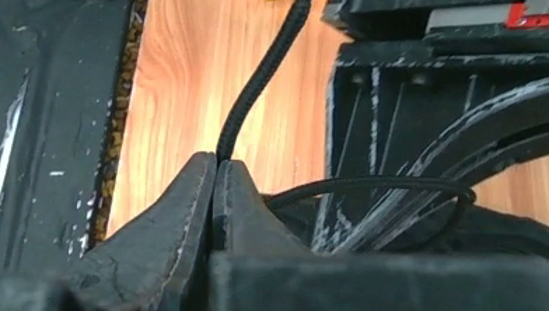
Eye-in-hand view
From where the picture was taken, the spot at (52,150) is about 40.0 cm away.
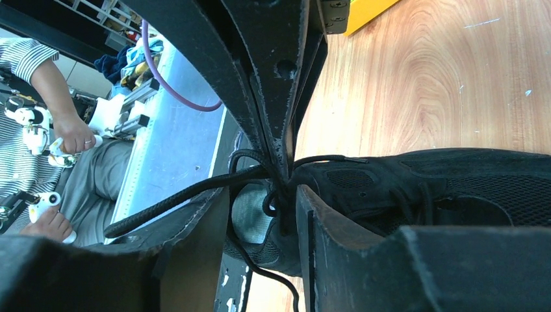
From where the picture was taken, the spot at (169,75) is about 75.2 cm away.
